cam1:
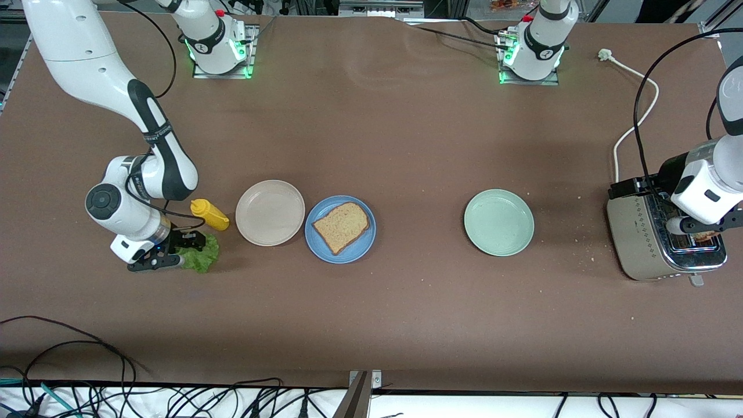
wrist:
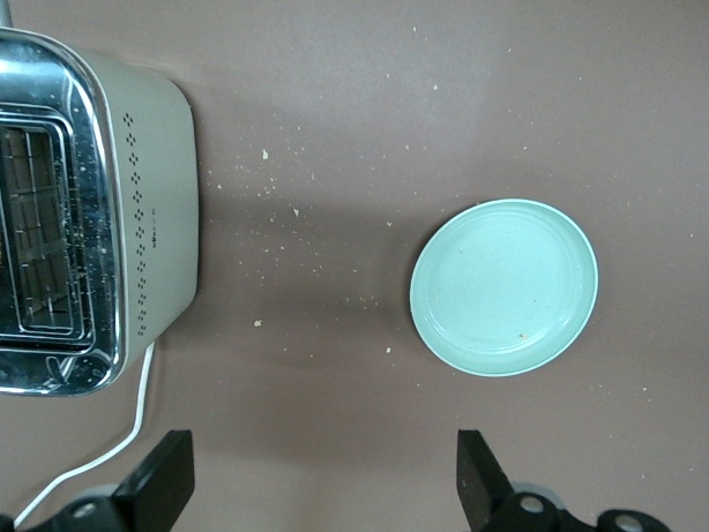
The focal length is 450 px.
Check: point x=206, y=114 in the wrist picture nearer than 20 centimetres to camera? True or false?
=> False.
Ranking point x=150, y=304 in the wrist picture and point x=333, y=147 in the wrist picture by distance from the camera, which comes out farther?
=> Farther: point x=333, y=147 in the wrist picture
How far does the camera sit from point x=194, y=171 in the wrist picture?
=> Approximately 43.8 centimetres.
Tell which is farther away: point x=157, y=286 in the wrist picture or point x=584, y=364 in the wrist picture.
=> Point x=584, y=364 in the wrist picture, by depth.
